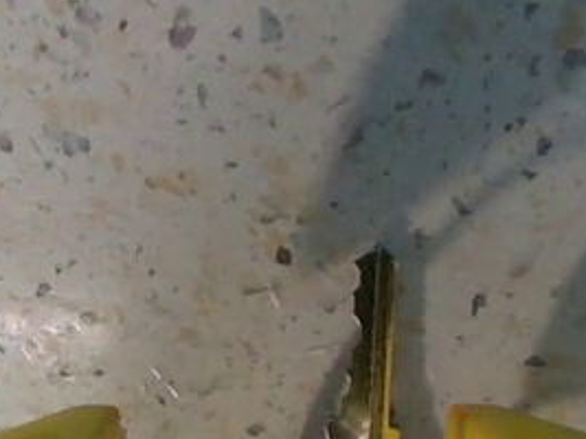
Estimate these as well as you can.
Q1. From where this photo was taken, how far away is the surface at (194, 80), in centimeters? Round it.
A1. ~9 cm

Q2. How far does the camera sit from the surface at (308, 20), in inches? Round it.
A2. ~4 in

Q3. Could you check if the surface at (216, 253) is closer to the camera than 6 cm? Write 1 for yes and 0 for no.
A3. 0

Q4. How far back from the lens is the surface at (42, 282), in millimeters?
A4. ~105 mm

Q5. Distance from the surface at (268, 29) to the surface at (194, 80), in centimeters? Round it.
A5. ~1 cm

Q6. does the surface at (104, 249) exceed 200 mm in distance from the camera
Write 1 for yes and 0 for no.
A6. 0

